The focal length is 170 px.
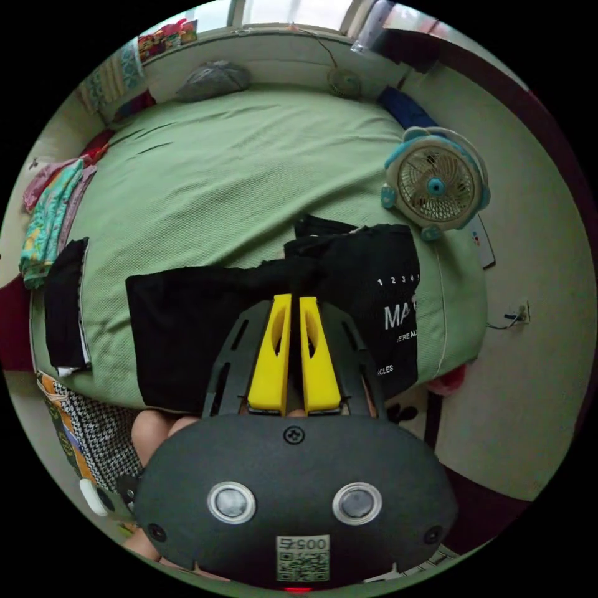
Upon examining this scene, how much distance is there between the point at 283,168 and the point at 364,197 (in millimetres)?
245

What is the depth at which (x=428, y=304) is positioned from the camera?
419 mm

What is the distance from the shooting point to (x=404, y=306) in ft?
0.995

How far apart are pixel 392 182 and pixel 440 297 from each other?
1.197 ft

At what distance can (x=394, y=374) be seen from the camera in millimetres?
327

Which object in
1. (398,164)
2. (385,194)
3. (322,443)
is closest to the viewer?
(322,443)

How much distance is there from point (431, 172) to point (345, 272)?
374mm

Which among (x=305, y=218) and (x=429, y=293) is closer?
(x=305, y=218)

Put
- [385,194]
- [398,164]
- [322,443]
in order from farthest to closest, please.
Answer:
[385,194]
[398,164]
[322,443]

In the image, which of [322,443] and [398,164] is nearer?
[322,443]

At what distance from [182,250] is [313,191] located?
35.3cm

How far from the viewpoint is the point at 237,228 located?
0.369m

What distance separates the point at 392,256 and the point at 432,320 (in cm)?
27.5

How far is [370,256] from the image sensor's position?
0.303 metres

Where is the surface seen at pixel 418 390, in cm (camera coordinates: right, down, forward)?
(80.2, 59.6, 93.9)

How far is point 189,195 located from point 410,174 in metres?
0.596

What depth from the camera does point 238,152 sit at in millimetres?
406

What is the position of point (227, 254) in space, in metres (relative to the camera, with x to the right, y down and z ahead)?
(-0.156, -0.103, 0.341)

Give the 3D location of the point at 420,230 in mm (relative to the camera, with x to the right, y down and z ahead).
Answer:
(378, -228, 445)

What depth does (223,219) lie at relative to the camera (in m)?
0.370

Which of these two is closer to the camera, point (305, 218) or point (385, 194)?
point (305, 218)

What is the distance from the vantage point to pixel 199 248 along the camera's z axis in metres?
0.352

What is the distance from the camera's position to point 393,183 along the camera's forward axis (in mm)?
383
